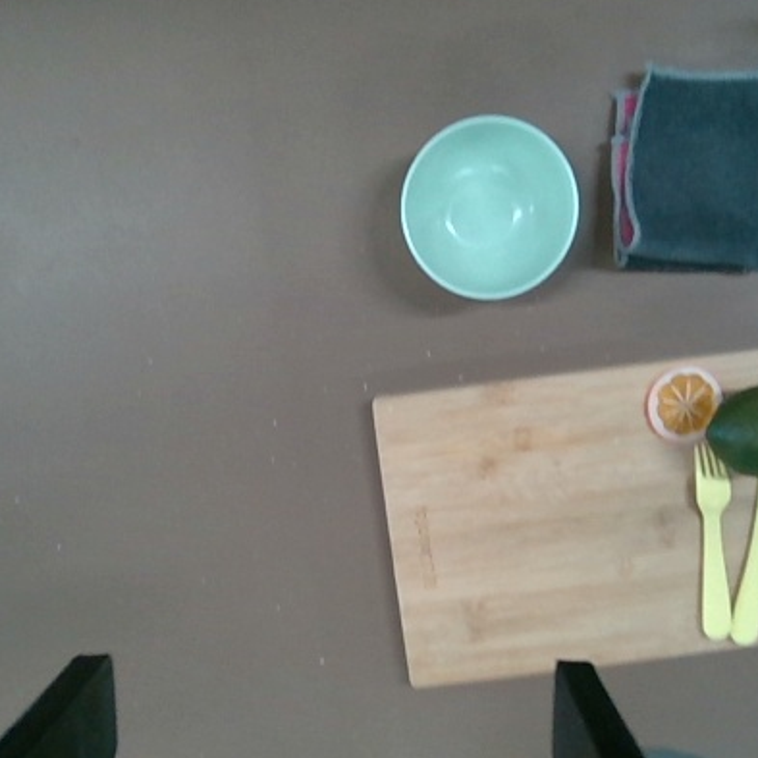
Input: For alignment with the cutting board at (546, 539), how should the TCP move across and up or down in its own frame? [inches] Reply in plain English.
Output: To line the gripper up with the cutting board at (546, 539) in its own frame, it should move 5.4 in right and 3.6 in down.
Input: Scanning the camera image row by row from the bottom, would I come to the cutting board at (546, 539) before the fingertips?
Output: No.
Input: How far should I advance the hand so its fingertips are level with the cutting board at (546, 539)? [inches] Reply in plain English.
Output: In the pointing direction, the distance still to close between the jaws and the cutting board at (546, 539) is 16.1 in.
